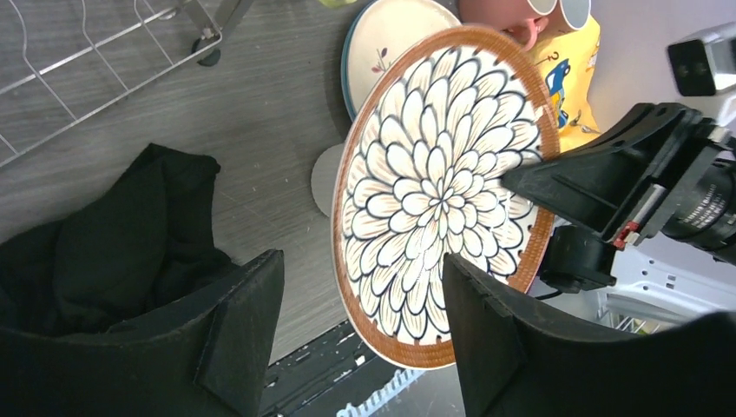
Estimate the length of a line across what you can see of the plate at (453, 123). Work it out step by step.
Actual size: about 19.5 cm
Edges: (430, 368), (458, 27)
Apparent size = sqrt((458 - 430)^2 + (368 - 27)^2) = 342 px
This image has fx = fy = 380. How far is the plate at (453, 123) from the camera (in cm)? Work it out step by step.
Distance from the camera = focal length * actual size / apparent size = 380 * 19.5 / 342 = 21.7 cm
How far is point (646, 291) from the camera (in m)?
0.459
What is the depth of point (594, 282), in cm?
46.7
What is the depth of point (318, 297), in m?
0.409
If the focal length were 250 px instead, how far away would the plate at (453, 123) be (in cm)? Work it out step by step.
Distance from the camera = focal length * actual size / apparent size = 250 * 19.5 / 342 = 14.3 cm
